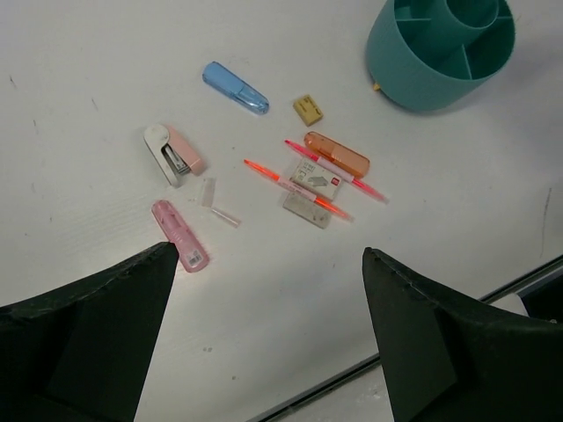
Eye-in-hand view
How far is the pink-red pen located at x=302, y=149 displaced sideways from the gripper fingers? For the pink-red pen located at x=302, y=149: 0.028 m right.
The orange pen located at x=286, y=184: still ahead of the fingertips after they advance 0.08 m in the direction they face? (Y/N) Y
